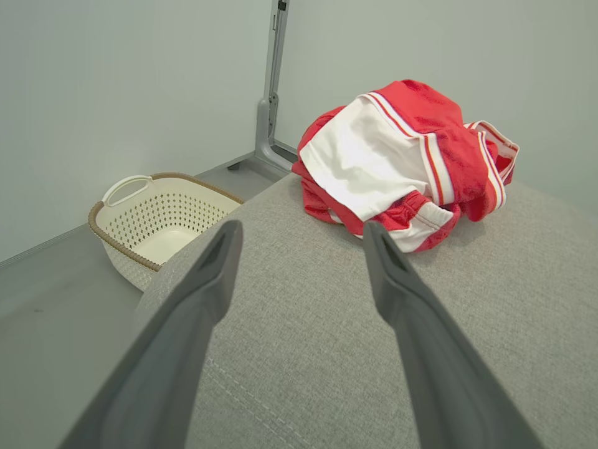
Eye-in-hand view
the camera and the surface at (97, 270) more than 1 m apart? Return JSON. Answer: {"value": false}
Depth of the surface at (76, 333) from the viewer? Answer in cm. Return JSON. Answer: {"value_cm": 48.5}
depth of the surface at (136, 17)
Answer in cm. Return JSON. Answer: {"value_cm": 48.9}
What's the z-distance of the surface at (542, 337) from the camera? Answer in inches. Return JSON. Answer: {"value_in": 9.3}
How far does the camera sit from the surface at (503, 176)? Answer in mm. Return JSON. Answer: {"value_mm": 362}
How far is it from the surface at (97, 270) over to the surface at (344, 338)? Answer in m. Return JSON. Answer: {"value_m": 0.562}
